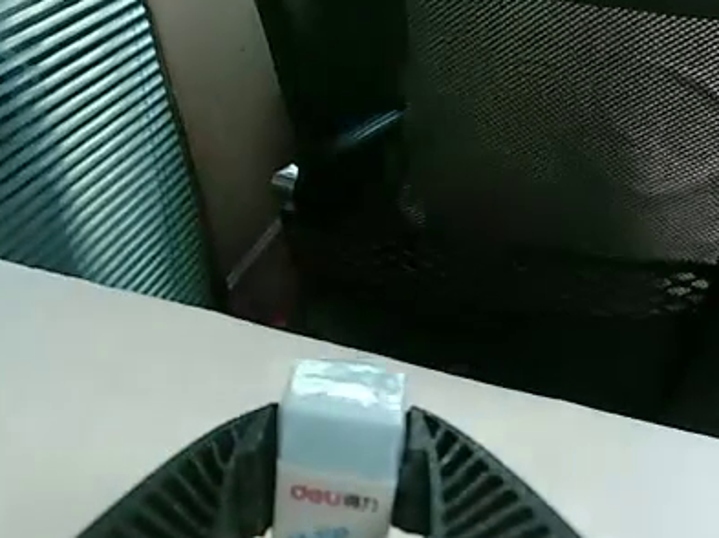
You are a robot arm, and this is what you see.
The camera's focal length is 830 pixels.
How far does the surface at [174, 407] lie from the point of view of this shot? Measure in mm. The depth is 484 millimeters.
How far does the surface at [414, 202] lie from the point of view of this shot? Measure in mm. The depth is 730 millimeters.
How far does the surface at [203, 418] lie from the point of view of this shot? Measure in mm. The depth is 478 millimeters.
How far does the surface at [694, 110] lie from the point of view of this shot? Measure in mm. The depth is 582 millimeters.
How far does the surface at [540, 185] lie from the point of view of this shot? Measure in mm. The depth is 664 millimeters.
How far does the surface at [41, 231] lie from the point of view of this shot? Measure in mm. The depth is 993 millimeters.
